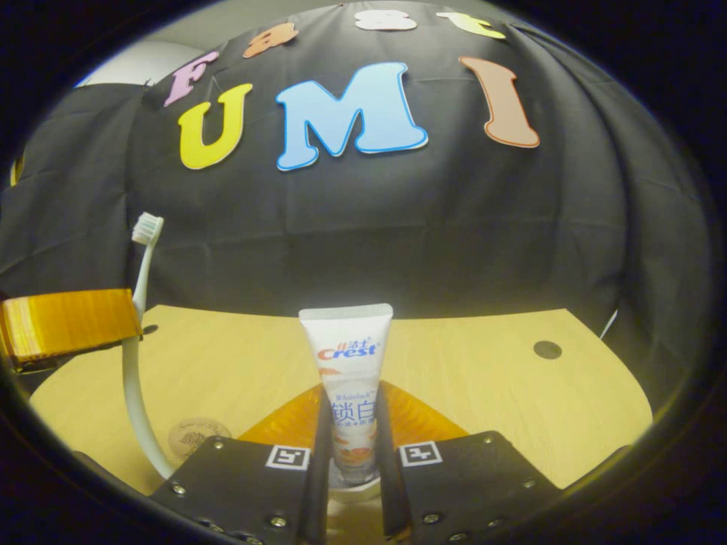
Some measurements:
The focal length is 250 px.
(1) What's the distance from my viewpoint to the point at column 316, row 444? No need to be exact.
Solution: 8 centimeters
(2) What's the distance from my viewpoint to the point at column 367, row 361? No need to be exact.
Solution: 12 centimeters
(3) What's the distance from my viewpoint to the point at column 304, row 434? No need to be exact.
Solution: 8 centimeters
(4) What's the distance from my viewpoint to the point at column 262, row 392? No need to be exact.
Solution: 26 centimeters
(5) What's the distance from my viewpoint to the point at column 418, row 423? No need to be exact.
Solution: 9 centimeters
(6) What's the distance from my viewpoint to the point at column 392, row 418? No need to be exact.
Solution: 10 centimeters
